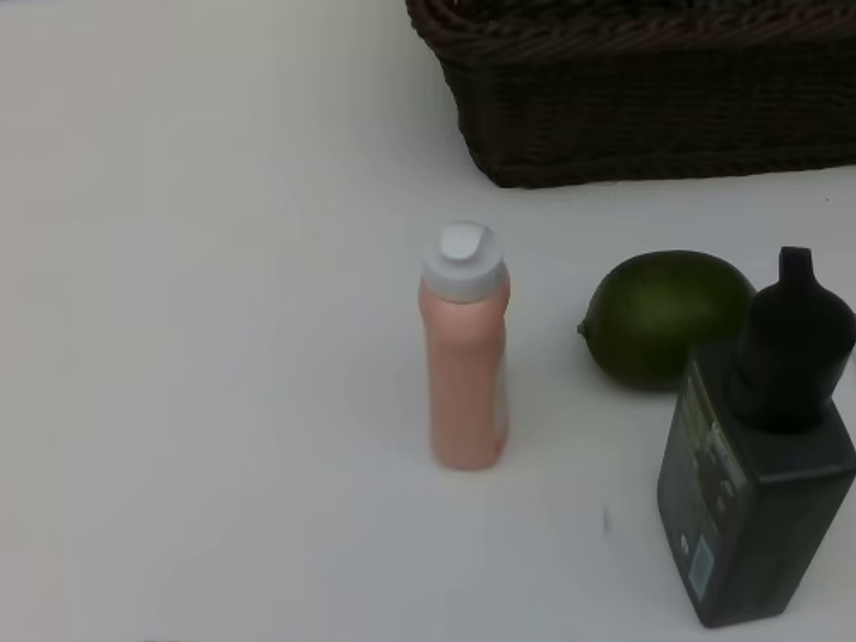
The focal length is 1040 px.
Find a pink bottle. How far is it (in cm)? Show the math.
Location: (468, 351)
Endpoints: (425, 346), (505, 346)
Size in pixels = 505 − 425 = 80 px
Physical size ≈ 3.0 cm
Distance from the camera = focal length × physical size ÷ size in pixels = 1040 × 3.0 ÷ 80 = 39.0 cm
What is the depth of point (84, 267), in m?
0.506
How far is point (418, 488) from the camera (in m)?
0.432
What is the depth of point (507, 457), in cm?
44.2
